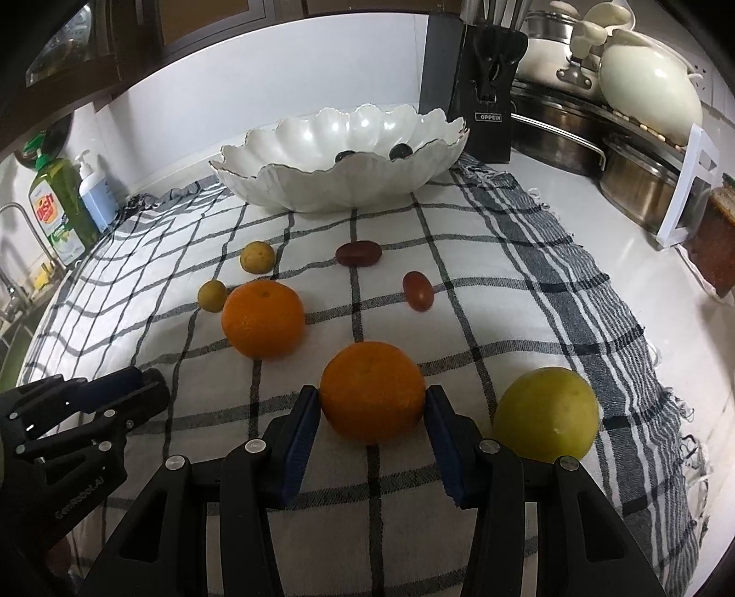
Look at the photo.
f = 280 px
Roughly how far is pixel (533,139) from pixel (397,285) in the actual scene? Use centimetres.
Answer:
38.2 centimetres
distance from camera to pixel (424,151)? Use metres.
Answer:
0.186 metres
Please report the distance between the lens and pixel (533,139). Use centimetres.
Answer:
33.1 centimetres
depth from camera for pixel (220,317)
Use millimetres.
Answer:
182 millimetres
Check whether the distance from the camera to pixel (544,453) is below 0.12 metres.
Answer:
yep
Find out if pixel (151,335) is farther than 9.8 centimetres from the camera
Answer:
yep
